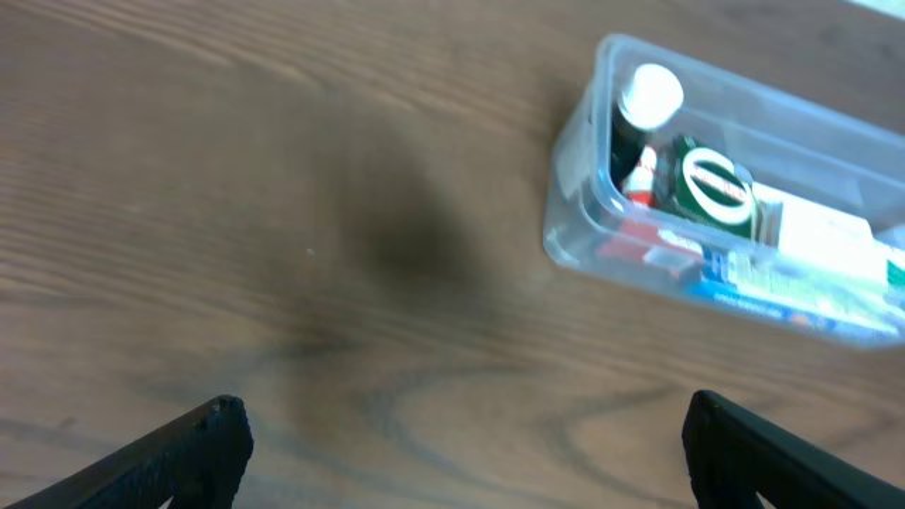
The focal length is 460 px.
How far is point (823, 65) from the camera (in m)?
0.515
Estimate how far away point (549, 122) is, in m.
0.380
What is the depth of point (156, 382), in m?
0.243
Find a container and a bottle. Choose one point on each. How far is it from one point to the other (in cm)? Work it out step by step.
Container: pixel (818, 156), depth: about 34.4 cm
Bottle: pixel (648, 103), depth: about 25.4 cm
Gap in the image plane: about 16.7 cm
Depth gap = 34.4 - 25.4 = 9.0 cm
Total distance = sqrt(gap in the image plane^2 + depth gap^2) = sqrt(16.7^2 + 9.0^2) = 19.0 cm
